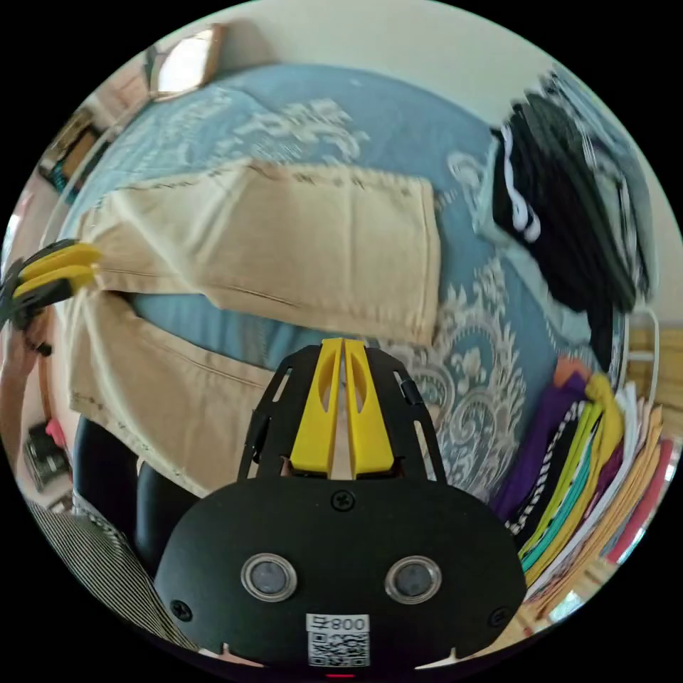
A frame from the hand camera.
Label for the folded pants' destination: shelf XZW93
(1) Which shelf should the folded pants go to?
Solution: The folded pants should go to shelf XZW93.
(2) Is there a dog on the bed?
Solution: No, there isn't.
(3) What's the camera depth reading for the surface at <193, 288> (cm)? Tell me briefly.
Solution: Approximately 26.3 centimetres.
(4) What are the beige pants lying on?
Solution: A blue patterned bedspread.
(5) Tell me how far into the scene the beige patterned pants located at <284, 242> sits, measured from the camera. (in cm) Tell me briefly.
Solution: 27.3 centimetres or so.
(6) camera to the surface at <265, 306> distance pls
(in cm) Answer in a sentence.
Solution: The depth is 27.4 centimetres.
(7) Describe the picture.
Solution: A wrist-view camera shows black and yellow grippers over beige pants laid on a blue patterned bedspread, with piles of dark and colorful clothes to the right.
